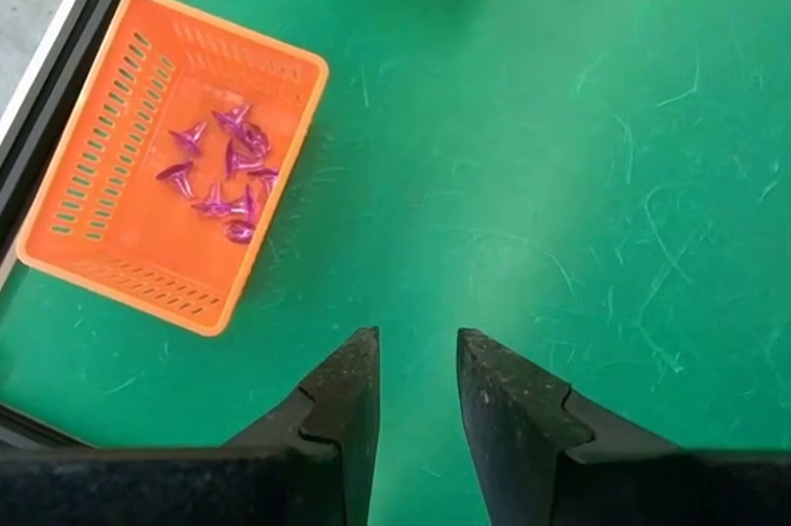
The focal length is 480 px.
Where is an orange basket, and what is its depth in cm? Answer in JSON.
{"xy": [92, 246], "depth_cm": 27.8}
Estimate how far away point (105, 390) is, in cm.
29.2
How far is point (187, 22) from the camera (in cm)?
25.0
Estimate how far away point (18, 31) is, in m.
1.118
